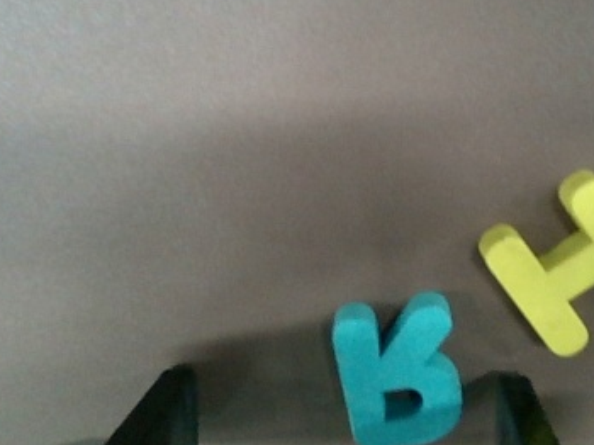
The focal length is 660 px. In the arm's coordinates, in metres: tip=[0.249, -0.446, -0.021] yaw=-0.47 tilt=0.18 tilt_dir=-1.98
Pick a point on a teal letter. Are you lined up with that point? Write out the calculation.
Teal letter: pixel (403, 388)
Spot straight below the gripper: (345, 419)
Gap right in the image ≈ 0.014 m
Gap up in the image ≈ 0.021 m
Image right, in the arm's axes = (cos(yaw), sin(yaw)) = (cos(-0.47), sin(-0.47)) = (0.892, -0.453)
Image up, in the arm's axes = (-sin(yaw), cos(yaw)) = (0.453, 0.892)
Move = gap right × image right + gap up × image up = 0.014 × (0.892, -0.453) + 0.021 × (0.453, 0.892) = (0.022, 0.012) m
Target = tip + move = (0.249, -0.446) + (0.022, 0.012) = (0.271, -0.434) m
Length of the move = √(0.022² + 0.012²) = 0.025 m
Lined up (within 0.02 m)? 0.025 ≥ 0.02, so no
